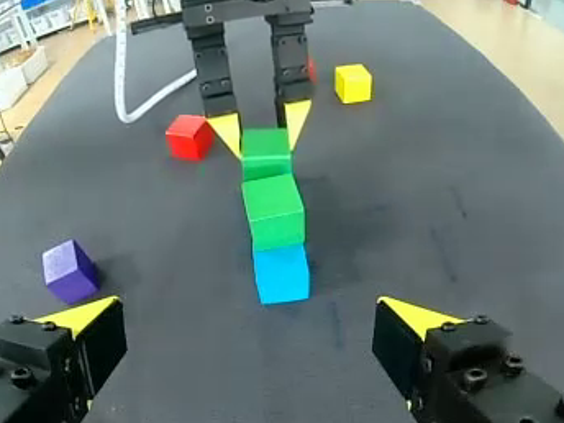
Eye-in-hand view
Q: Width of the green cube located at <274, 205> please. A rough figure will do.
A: 0.03 m
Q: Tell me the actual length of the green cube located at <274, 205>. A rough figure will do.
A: 0.04 m
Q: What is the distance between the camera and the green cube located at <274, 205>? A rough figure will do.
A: 0.19 m
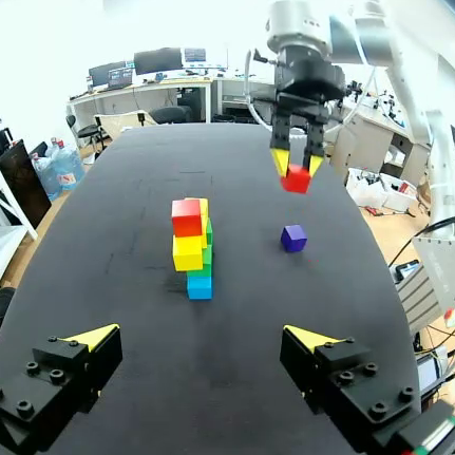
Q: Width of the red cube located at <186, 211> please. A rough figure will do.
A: 0.03 m
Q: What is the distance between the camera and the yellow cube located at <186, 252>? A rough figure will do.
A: 0.23 m
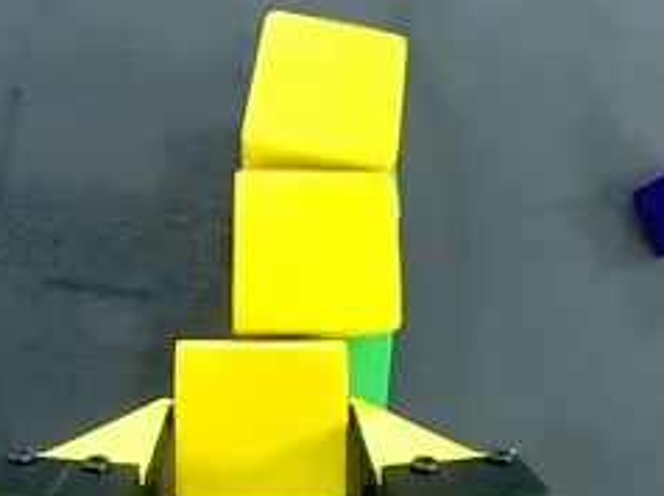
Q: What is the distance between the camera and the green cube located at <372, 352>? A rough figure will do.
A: 0.12 m
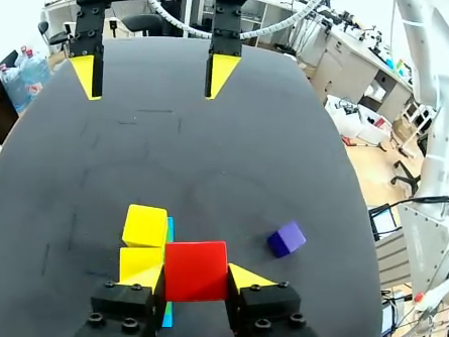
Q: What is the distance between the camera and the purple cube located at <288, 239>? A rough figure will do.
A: 0.22 m
